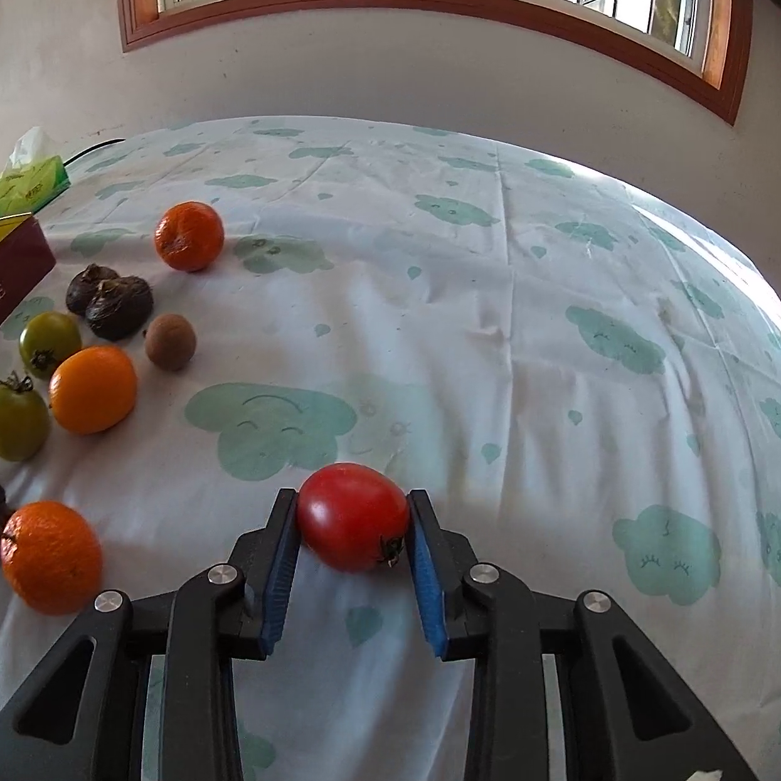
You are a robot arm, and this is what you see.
Q1. Test: the red tomato width greater than 16 mm? Yes or no?
A1. Yes.

Q2. Which one is farther, camera-wise: the cloud-print cloth or the red tomato?
A2. The cloud-print cloth.

